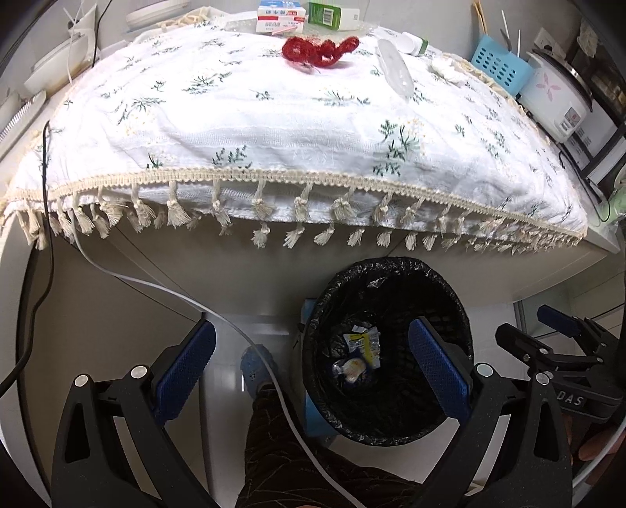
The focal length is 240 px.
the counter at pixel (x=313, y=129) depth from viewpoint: 0.133 metres
